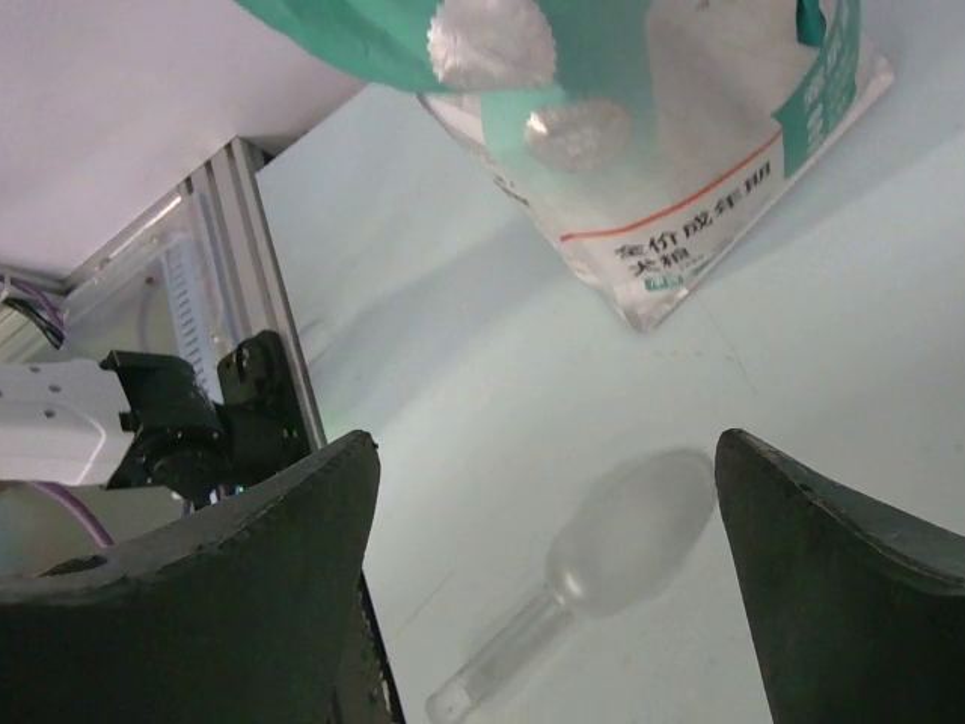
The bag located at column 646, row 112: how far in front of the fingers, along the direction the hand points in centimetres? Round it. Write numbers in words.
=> fifteen centimetres
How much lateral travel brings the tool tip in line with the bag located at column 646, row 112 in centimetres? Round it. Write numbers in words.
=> right four centimetres
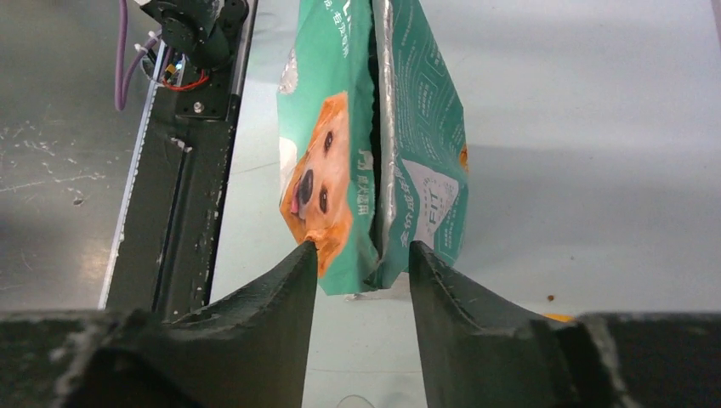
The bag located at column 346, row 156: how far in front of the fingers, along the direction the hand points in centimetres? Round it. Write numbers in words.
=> six centimetres
